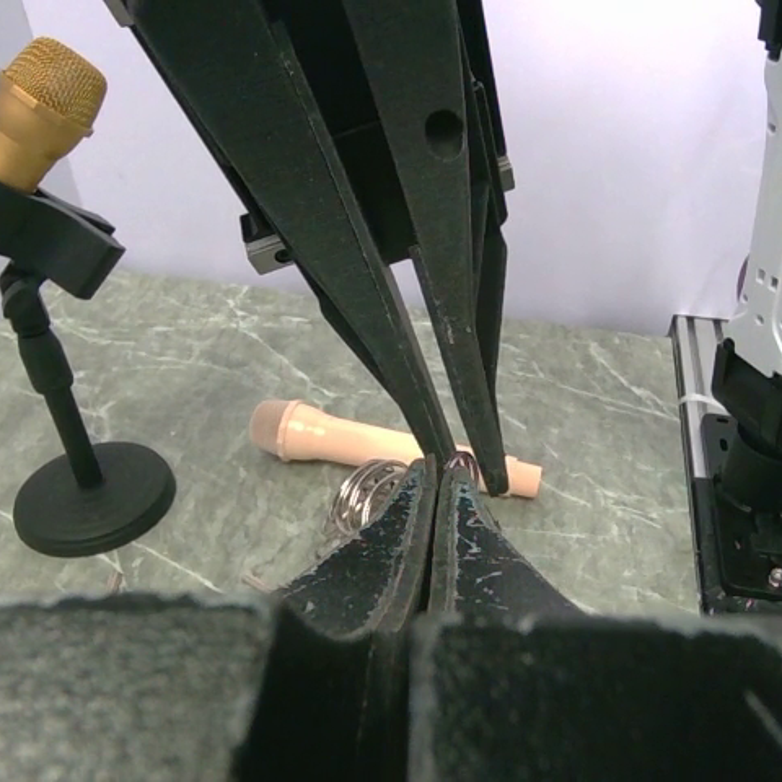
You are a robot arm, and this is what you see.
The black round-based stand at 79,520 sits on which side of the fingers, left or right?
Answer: Should be left.
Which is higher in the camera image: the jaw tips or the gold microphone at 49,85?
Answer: In the camera image, the gold microphone at 49,85 appears higher than the jaw tips.
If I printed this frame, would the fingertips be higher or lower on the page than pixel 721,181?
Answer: In the frame, the fingertips appear lower than pixel 721,181.
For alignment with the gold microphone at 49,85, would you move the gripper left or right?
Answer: I'm going with left.
